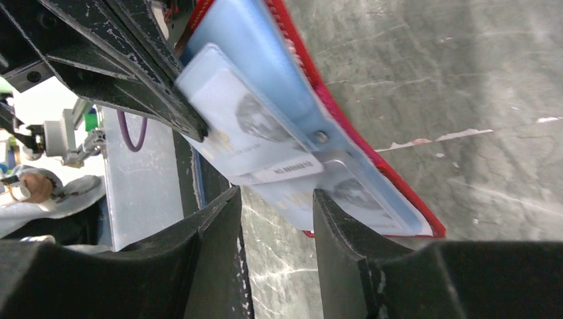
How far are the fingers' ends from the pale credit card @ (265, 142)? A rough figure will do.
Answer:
About 4 cm from the pale credit card @ (265, 142).
